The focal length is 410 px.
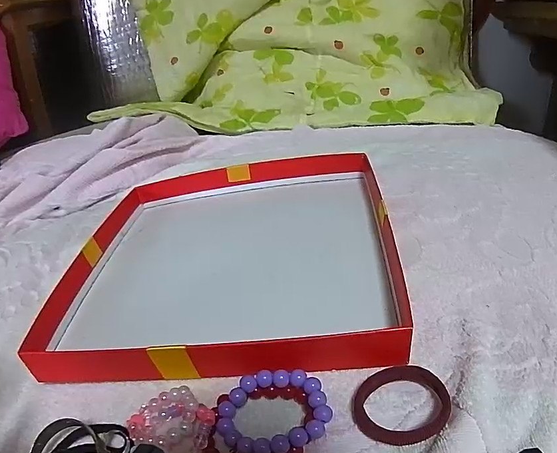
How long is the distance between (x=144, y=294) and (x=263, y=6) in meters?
0.773

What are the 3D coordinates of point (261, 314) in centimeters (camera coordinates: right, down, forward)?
(-1.1, 5.8, 26.8)

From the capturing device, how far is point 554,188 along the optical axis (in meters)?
0.398

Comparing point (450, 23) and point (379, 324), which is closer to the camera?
point (379, 324)

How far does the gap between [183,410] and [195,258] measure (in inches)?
6.18

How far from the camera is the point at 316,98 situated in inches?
30.31

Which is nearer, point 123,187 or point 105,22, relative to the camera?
point 123,187

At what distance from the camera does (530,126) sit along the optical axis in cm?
94.4

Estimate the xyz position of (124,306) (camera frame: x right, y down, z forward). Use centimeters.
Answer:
(-12.3, 5.7, 30.5)

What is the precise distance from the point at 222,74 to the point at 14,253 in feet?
1.937

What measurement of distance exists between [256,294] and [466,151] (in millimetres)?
381

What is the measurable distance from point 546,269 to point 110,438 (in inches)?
13.27

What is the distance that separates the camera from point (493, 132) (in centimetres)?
58.7

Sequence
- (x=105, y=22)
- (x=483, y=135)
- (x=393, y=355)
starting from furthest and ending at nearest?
(x=105, y=22), (x=483, y=135), (x=393, y=355)

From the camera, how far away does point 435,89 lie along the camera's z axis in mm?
751

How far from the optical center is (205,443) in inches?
7.32

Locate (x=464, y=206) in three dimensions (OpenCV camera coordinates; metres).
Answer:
(0.178, -0.026, 0.372)

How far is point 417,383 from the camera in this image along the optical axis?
0.203 meters

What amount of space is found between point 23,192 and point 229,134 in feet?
1.241

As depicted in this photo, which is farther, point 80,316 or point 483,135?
point 483,135

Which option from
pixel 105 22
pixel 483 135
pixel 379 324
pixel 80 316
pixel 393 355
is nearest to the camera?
pixel 393 355

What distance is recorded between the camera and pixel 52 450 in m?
0.187

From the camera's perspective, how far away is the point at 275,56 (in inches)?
32.72
